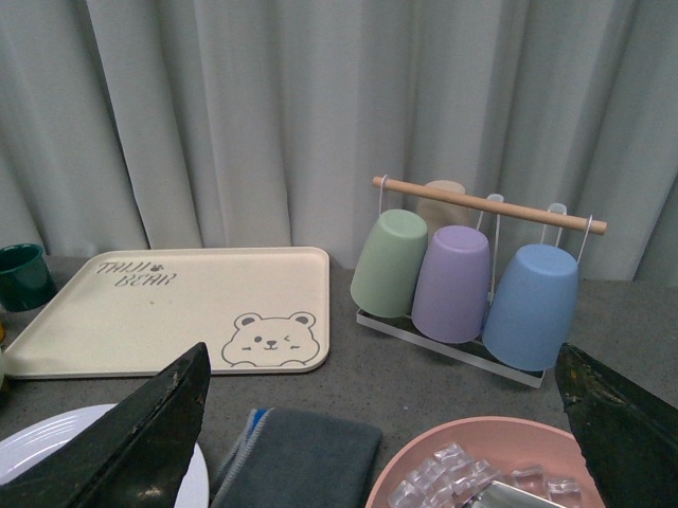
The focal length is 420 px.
Operator: In normalised coordinates running from -1 at the left edge to +1 at the right edge, is the cup rack at (471, 354)'s horizontal coordinate positive or negative?
Robot: positive
Operator: To retreat from the cup rack at (471, 354), should a gripper at the image's centre head left or right in the picture?
Robot: left
